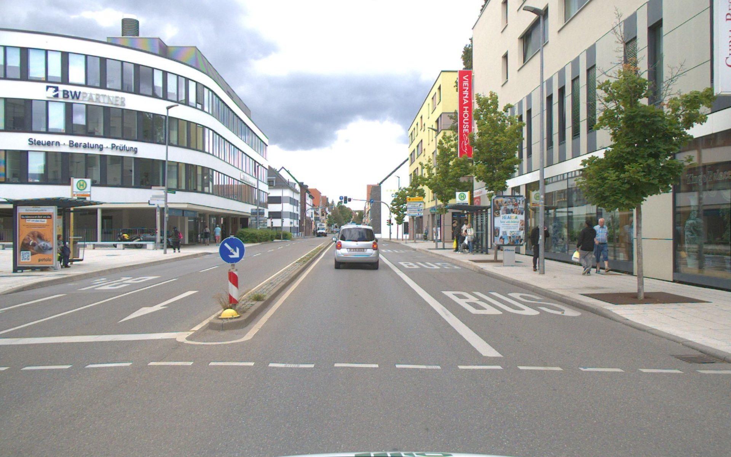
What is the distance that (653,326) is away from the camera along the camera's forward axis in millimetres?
9757

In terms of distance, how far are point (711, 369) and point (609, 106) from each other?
318 inches

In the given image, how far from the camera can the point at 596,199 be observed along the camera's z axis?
13.5m

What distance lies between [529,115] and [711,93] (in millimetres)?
17326

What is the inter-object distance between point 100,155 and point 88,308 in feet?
131

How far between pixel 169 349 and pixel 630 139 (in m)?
10.2

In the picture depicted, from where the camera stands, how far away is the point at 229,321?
9.43 meters

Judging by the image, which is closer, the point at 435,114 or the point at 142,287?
the point at 142,287

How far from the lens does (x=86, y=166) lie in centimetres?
5227

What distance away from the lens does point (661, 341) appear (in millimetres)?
8807

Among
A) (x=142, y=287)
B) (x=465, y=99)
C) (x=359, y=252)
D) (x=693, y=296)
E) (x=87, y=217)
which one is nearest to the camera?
(x=693, y=296)

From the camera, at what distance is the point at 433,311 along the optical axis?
11.4m

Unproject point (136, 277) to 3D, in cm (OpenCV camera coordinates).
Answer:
(-785, 165, 2049)

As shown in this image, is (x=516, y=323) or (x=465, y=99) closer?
(x=516, y=323)

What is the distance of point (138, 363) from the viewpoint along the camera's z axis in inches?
270

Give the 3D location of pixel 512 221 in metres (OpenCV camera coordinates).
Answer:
(5.34, -0.11, 23.31)

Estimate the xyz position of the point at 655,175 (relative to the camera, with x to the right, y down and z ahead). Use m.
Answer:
(5.93, -0.98, 12.84)

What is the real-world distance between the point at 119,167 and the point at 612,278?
1860 inches

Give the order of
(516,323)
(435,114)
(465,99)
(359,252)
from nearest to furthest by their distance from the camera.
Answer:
(516,323), (359,252), (465,99), (435,114)

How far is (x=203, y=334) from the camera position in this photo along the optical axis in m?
8.75

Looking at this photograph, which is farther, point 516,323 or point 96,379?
point 516,323

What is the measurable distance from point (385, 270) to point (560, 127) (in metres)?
9.97

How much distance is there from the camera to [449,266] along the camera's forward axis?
25.0 m
